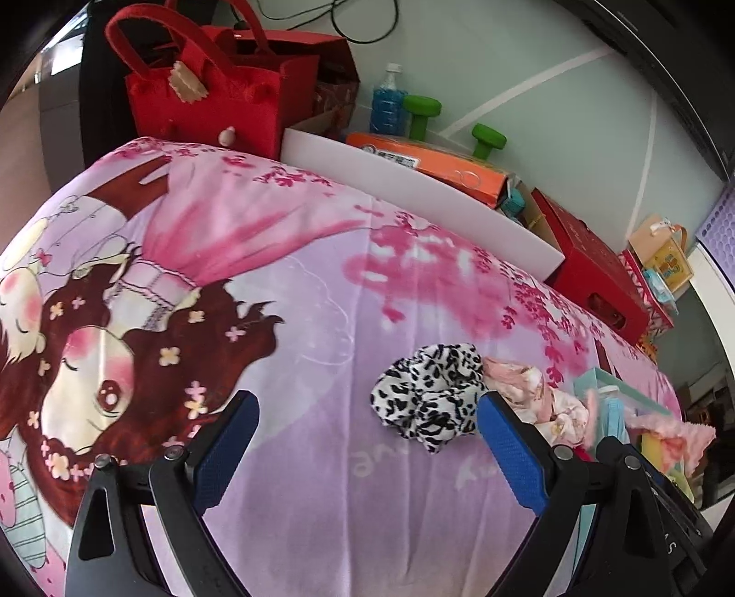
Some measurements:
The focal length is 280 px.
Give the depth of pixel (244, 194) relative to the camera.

23.7 cm.

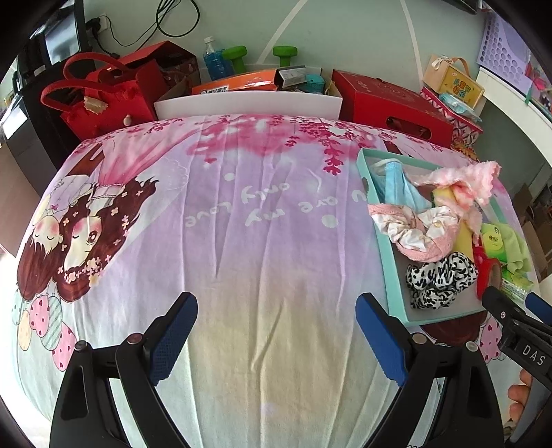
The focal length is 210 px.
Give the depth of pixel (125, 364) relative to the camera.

5.0 cm.

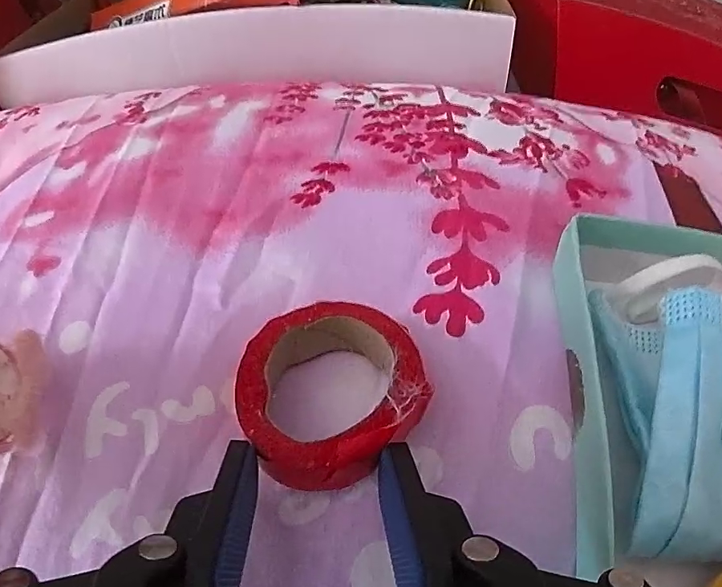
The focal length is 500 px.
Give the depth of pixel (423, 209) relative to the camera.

19.9 cm.

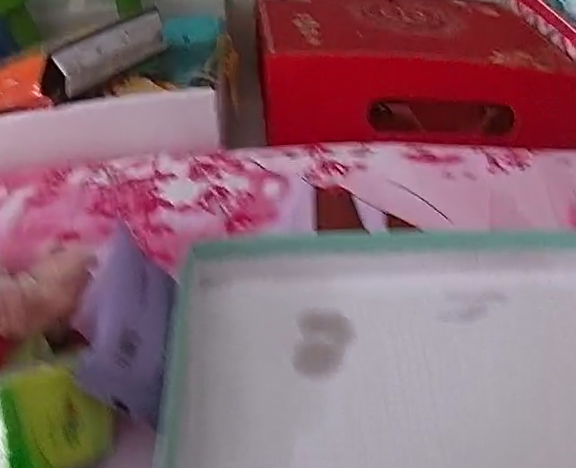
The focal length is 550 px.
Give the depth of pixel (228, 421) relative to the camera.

24.4 cm.

